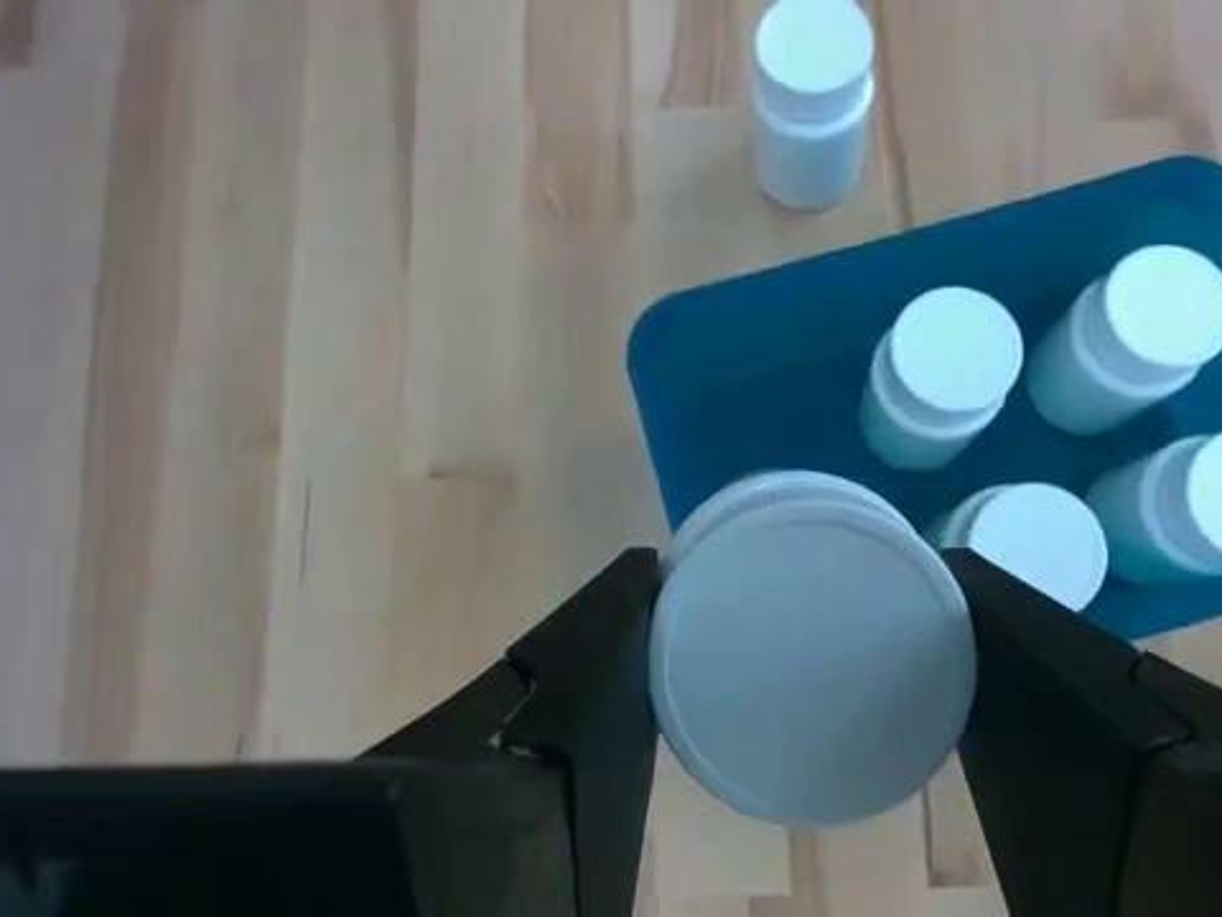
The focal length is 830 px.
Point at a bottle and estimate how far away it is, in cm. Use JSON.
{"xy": [810, 42], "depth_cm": 24.8}
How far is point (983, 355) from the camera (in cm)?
22.3
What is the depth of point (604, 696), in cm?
7.0
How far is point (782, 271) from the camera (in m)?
0.237
